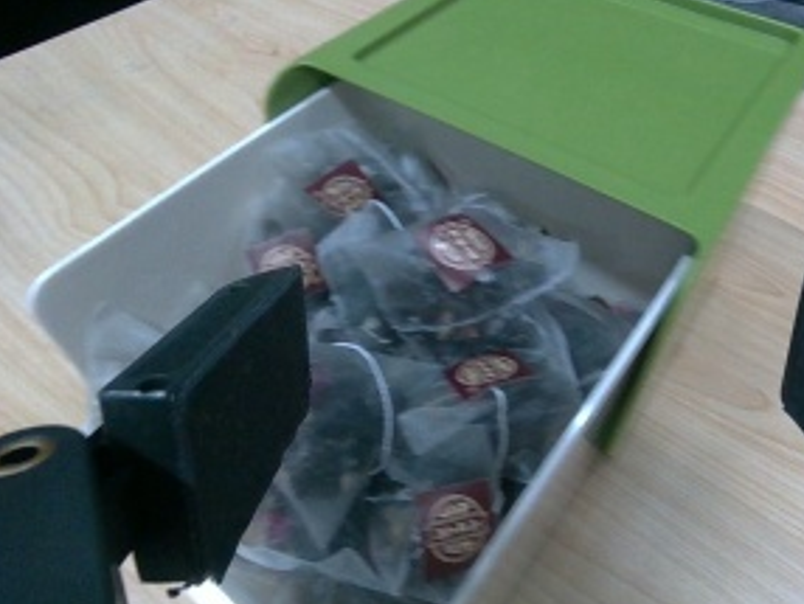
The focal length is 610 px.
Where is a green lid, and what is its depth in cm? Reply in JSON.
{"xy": [633, 85], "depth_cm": 19.7}
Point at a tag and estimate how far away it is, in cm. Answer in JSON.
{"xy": [454, 507], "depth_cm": 14.4}
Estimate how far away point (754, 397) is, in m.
0.27
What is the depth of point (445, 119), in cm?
17.7
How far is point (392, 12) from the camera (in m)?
0.22
